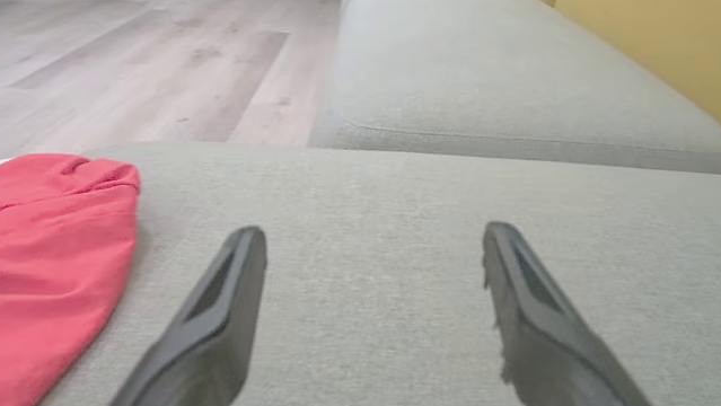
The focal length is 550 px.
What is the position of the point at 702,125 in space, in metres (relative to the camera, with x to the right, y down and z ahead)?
(0.458, -0.104, 0.720)

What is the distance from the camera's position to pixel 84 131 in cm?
141.9

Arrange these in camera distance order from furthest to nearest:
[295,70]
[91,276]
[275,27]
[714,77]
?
1. [275,27]
2. [295,70]
3. [714,77]
4. [91,276]

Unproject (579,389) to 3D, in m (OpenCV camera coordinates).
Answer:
(0.028, 0.024, 0.071)

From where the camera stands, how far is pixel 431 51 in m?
0.860

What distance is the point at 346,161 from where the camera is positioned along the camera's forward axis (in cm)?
48.6

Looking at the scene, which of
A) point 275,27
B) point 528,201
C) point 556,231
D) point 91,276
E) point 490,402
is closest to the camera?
point 490,402

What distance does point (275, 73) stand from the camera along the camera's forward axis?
1935 millimetres

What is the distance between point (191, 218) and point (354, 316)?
0.152 metres

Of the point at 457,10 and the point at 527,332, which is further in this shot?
the point at 457,10

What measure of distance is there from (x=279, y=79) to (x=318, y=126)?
1.219 metres

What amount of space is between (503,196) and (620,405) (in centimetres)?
37.5

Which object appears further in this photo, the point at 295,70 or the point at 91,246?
the point at 295,70

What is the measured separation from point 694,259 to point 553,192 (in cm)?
11.5

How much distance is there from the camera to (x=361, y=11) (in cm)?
123.2

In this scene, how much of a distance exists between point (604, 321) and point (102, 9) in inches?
114.24

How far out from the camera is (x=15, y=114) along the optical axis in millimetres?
1484

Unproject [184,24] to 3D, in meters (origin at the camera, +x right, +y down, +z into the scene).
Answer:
(-0.803, -0.819, 2.507)

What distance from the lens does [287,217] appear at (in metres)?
0.390

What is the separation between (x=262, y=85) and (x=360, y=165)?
1.419 meters

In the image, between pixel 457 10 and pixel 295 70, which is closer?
pixel 457 10

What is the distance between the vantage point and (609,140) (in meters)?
0.670

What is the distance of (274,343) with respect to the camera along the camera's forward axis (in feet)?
0.932
